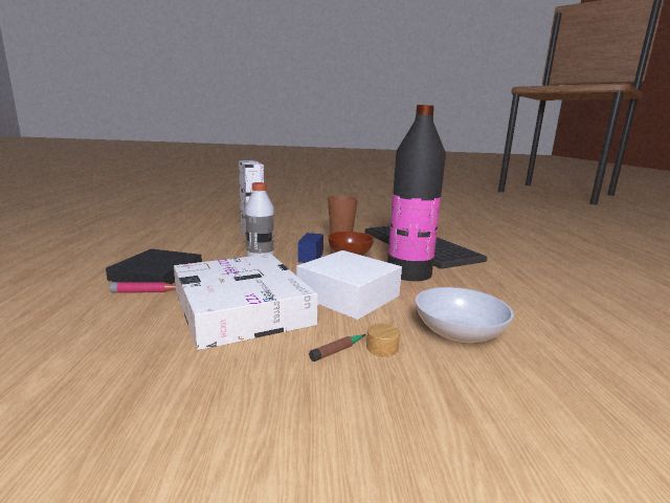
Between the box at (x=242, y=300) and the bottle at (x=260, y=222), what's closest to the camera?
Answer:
The box.
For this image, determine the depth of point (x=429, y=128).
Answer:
69.2cm.
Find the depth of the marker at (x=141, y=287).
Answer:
65.1cm.
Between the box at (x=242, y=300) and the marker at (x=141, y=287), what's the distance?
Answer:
22.6cm.
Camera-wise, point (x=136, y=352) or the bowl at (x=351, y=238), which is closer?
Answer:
Point (x=136, y=352).
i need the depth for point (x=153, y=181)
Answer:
180.9cm.
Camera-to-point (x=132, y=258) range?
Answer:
74.4cm.
